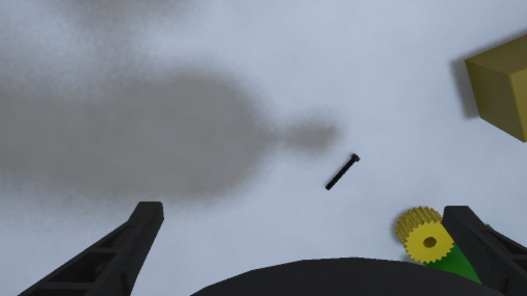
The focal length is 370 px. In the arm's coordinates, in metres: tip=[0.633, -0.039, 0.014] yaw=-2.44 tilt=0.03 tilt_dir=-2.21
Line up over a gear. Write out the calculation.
Gear: at (421, 229)
Spot straight below the gripper: (285, 125)
Error right in the picture ≈ 0.070 m
Error up in the picture ≈ -0.052 m
Picture right, in the arm's axes = (cos(yaw), sin(yaw)) = (cos(-2.44), sin(-2.44)) = (-0.764, -0.645)
Picture up, in the arm's axes = (-sin(yaw), cos(yaw)) = (0.645, -0.764)
Move = error right * picture right + error up * picture up = 0.070 * (-0.764, -0.645) + (-0.052) * (0.645, -0.764) = (-0.087, -0.005) m
Target = tip + move = (0.633, -0.039) + (-0.087, -0.005) = (0.546, -0.044) m
Length of the move = sqrt((-0.087)^2 + (-0.005)^2) = 0.087 m
Lined up to begin with (within 0.02 m)? 0.087 >= 0.02, so no
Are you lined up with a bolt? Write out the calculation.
Bolt: at (343, 170)
Spot straight below the gripper: (285, 125)
Error right in the picture ≈ 0.030 m
Error up in the picture ≈ -0.024 m
Picture right, in the arm's axes = (cos(yaw), sin(yaw)) = (cos(-2.44), sin(-2.44)) = (-0.764, -0.645)
Picture up, in the arm's axes = (-sin(yaw), cos(yaw)) = (0.645, -0.764)
Move = error right * picture right + error up * picture up = 0.030 * (-0.764, -0.645) + (-0.024) * (0.645, -0.764) = (-0.038, -0.001) m
Target = tip + move = (0.633, -0.039) + (-0.038, -0.001) = (0.595, -0.040) m
Length of the move = sqrt((-0.038)^2 + (-0.001)^2) = 0.038 m
Lined up (within 0.02 m)? 0.038 >= 0.02, so no
